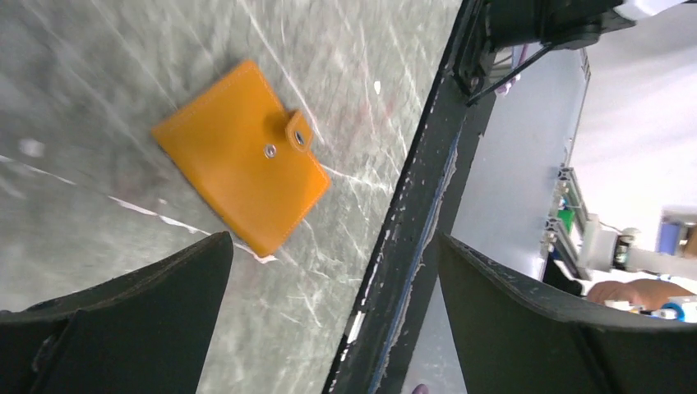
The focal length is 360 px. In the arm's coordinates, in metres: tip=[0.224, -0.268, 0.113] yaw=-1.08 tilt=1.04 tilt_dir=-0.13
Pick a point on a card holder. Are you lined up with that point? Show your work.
Card holder: at (242, 168)
Going straight down, the gripper lands at: (231, 215)
Offset right in the image ≈ 0.007 m
Offset up in the image ≈ 0.028 m
Image right, in the arm's axes = (cos(yaw), sin(yaw)) = (cos(-1.08), sin(-1.08)) = (0.471, -0.882)
Image up, in the arm's axes = (-sin(yaw), cos(yaw)) = (0.882, 0.471)
Move = offset right × image right + offset up × image up = 0.007 × (0.471, -0.882) + 0.028 × (0.882, 0.471) = (0.028, 0.007) m
Goal = tip + move = (0.224, -0.268) + (0.028, 0.007) = (0.252, -0.261) m
Distance to move = √(0.028² + 0.007²) = 0.029 m
Lined up (within 0.02 m)? 0.029 ≥ 0.02, so no
